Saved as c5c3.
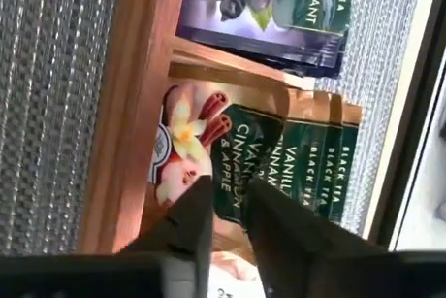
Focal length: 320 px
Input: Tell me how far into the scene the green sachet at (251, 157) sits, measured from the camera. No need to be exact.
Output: 5 in from the camera.
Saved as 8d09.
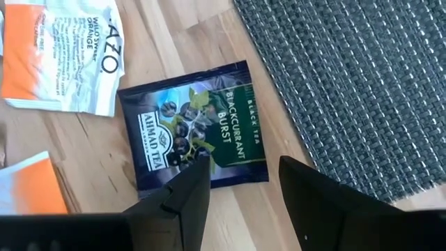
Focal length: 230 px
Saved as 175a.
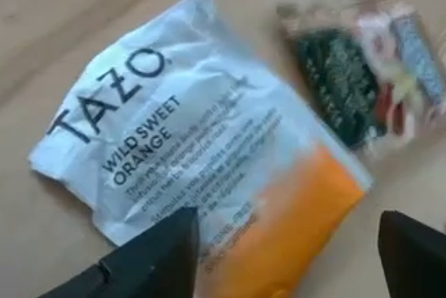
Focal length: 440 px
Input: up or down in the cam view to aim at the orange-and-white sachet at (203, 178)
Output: It's up.
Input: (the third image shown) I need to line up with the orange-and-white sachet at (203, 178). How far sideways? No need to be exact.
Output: Best guess: 1 in to the left.
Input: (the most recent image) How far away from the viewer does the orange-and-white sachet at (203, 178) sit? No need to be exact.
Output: 4 in from the camera.
